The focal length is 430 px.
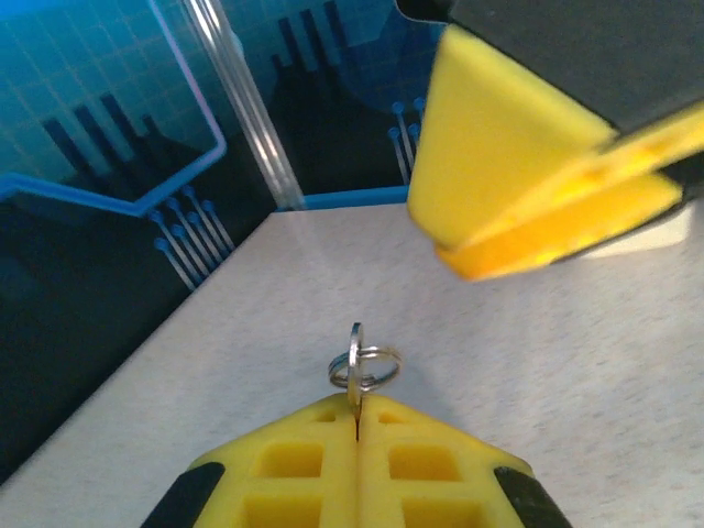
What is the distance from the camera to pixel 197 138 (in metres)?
0.698

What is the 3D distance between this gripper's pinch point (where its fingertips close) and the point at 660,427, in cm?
30.5

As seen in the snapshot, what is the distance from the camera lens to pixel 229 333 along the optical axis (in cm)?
55.0

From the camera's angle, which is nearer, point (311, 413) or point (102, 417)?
point (311, 413)

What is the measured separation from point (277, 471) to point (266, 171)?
794 millimetres

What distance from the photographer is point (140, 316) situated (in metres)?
0.620

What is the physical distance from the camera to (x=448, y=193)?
8.3cm

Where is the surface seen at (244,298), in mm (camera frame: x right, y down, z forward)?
(-152, 50, 608)

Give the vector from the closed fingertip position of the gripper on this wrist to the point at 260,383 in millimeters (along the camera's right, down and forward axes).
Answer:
(-100, 94, 366)

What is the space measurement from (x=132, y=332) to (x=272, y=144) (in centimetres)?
40.7

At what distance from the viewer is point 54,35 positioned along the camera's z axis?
51.7 centimetres

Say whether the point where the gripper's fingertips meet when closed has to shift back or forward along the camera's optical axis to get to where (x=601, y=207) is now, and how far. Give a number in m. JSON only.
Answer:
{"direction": "forward", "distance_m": 0.021}

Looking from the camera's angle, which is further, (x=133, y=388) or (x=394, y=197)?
(x=394, y=197)

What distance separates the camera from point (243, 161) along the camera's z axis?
0.785 meters

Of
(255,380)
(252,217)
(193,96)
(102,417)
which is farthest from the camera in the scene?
(252,217)

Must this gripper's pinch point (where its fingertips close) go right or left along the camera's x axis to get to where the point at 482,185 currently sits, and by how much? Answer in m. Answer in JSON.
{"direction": "right", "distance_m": 0.022}

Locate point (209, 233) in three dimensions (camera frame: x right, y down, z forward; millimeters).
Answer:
(-241, -50, 724)

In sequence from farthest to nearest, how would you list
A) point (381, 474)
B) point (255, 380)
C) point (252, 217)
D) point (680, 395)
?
point (252, 217) → point (255, 380) → point (680, 395) → point (381, 474)

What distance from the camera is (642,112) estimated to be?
5.9 centimetres

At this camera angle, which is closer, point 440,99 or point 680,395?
point 440,99

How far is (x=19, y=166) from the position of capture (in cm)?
48.9

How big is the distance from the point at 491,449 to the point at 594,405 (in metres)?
0.313

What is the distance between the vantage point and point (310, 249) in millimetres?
663

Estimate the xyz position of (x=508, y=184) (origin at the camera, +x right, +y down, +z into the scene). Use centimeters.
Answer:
(2.7, -1.3, 7.3)

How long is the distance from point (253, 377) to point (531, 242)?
407 millimetres

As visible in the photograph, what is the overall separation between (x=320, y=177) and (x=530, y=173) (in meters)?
0.776

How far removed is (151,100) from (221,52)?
157 mm
